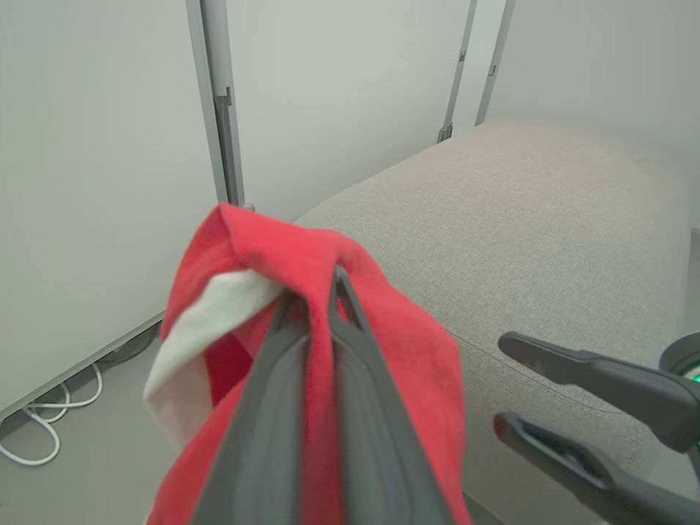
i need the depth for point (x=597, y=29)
104.3 centimeters
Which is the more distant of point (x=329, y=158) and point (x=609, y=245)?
point (x=329, y=158)
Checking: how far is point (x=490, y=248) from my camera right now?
50.5 centimeters
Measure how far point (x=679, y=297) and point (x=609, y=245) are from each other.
10.5 centimeters
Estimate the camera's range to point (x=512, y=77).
126.4 centimeters
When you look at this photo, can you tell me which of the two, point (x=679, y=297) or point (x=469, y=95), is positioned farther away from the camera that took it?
point (x=469, y=95)
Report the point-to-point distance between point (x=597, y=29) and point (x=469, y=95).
44.5 centimeters
